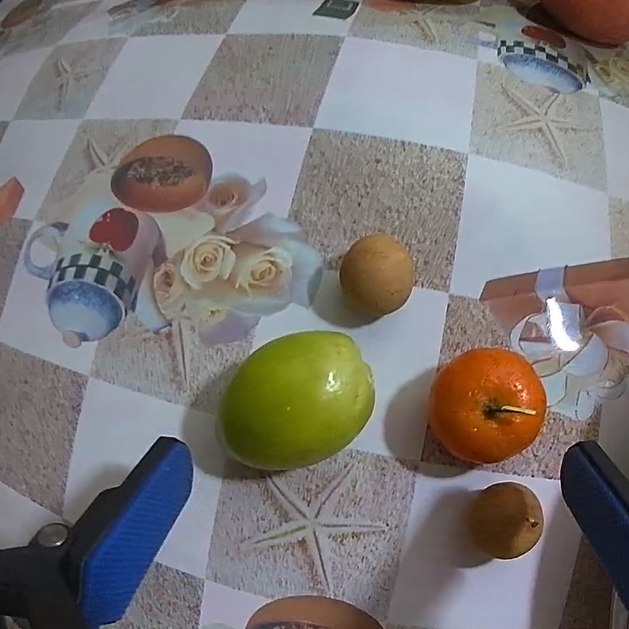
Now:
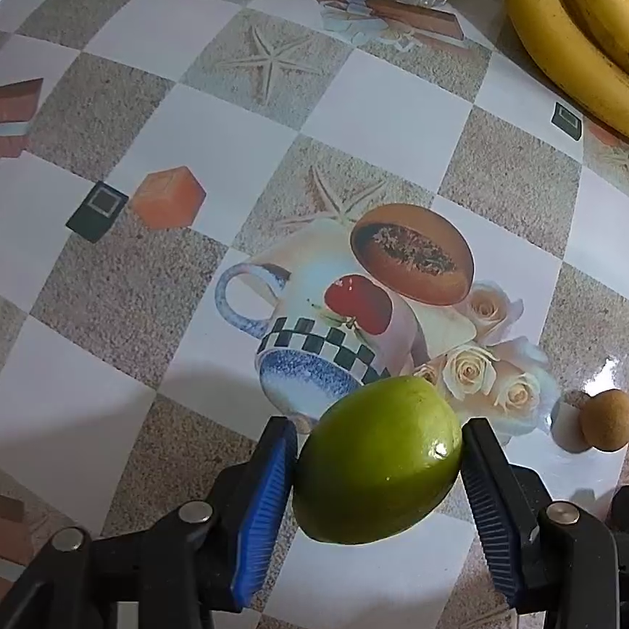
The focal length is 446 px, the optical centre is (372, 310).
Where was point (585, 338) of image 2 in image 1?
[352, 195]
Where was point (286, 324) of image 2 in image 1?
[64, 262]
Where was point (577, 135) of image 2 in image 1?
[348, 15]
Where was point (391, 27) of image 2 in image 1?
[164, 7]
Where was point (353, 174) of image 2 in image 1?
[116, 132]
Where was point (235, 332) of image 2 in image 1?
[35, 280]
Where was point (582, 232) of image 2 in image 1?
[341, 94]
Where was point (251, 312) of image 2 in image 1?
[43, 262]
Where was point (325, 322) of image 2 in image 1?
[88, 252]
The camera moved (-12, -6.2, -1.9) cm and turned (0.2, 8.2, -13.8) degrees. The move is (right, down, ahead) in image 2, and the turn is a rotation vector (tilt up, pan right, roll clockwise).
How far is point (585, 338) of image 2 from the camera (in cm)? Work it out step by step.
Same point in image 1: (352, 195)
Lens distortion: too large to triangulate
Depth: about 19.0 cm
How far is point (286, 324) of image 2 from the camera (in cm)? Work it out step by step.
Same point in image 1: (64, 262)
Lens distortion: too large to triangulate
Depth: about 16.4 cm
